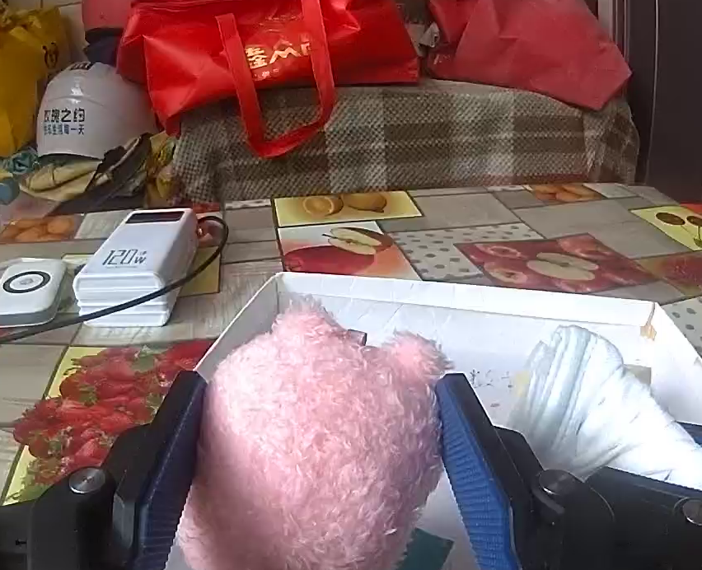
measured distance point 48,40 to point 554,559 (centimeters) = 94.9
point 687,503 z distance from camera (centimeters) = 6.8
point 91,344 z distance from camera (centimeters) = 31.0
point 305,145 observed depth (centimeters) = 69.4
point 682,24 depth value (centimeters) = 67.3
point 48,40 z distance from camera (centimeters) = 68.7
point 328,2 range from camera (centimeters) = 60.5
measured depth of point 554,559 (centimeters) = 6.3
